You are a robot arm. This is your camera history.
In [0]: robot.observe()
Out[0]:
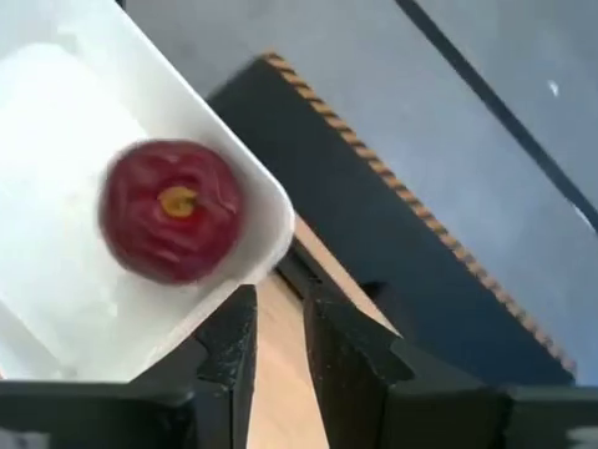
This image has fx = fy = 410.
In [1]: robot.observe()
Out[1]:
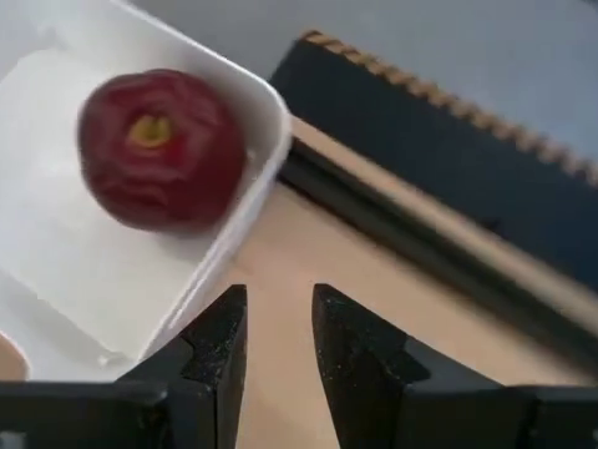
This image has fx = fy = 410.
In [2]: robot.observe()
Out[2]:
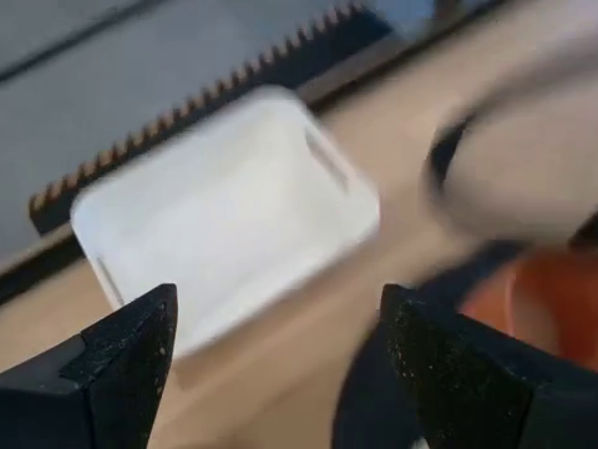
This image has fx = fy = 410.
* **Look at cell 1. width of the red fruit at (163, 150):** 2.5 inches
